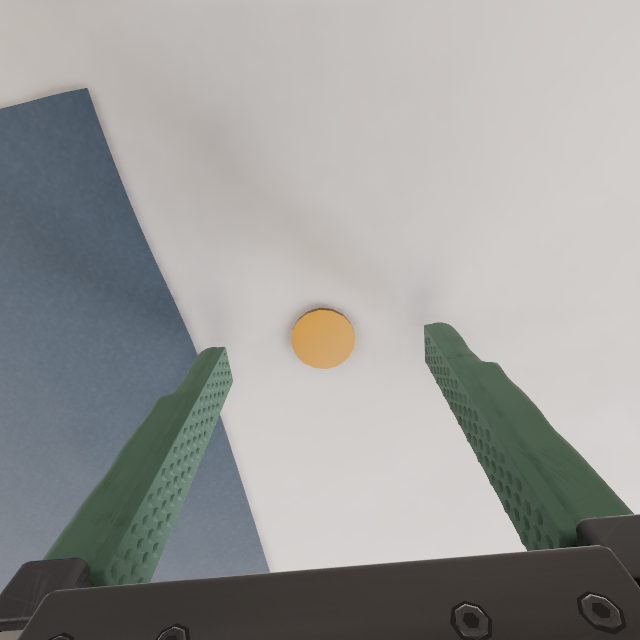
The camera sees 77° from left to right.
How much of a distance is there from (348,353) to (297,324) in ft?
0.088

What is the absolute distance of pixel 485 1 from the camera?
139mm

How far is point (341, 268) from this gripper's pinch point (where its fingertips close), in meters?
0.037

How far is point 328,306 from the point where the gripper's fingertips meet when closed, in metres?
0.023

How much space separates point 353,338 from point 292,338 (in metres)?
0.027

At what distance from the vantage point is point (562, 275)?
17.3 cm

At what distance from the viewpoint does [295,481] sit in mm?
213

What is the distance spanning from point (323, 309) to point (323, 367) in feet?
0.092

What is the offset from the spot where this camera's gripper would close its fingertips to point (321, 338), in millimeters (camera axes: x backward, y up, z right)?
(-13, 6, -2)

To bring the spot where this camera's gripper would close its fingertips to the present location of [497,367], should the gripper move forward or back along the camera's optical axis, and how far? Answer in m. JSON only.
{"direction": "back", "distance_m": 0.045}

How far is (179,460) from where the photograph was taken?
10.9cm

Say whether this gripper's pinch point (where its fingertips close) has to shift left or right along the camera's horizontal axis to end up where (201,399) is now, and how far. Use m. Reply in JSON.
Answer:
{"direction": "left", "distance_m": 0.041}

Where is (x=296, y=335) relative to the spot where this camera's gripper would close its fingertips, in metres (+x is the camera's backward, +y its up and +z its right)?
(-0.012, 0.007, -0.013)

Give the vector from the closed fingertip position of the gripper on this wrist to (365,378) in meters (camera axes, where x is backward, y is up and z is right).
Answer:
(-0.023, -0.014, 0.019)

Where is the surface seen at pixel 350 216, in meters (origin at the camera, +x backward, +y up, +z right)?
(-0.165, 0.042, 0.012)

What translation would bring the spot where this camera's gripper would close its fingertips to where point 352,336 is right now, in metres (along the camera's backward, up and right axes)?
(-0.012, 0.007, 0.012)

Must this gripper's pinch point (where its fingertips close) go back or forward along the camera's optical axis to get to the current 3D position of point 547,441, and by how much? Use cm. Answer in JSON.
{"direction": "back", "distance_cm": 7.8}

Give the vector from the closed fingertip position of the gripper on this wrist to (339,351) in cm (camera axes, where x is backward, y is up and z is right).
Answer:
(-1.5, 0.0, 0.6)

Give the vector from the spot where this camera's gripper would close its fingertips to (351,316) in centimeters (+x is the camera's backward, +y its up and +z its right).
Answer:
(-1.3, 1.6, 1.2)

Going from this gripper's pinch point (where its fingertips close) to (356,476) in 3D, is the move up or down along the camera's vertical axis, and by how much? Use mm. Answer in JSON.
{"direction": "down", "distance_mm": 68}
